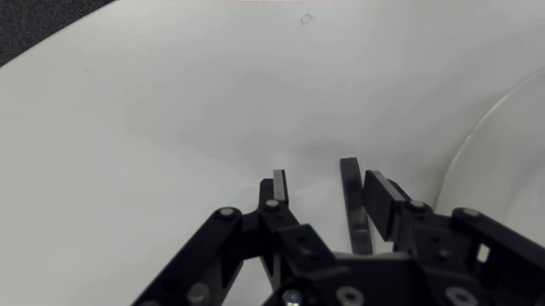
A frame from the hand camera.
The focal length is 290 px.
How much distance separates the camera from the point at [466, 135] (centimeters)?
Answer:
17.6
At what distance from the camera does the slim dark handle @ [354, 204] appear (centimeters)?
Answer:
17.2
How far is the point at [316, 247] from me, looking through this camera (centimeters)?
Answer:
9.0
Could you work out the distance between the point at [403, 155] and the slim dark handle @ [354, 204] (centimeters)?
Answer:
4.2
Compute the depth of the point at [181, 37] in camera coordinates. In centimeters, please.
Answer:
19.1
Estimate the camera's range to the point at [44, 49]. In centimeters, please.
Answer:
19.3
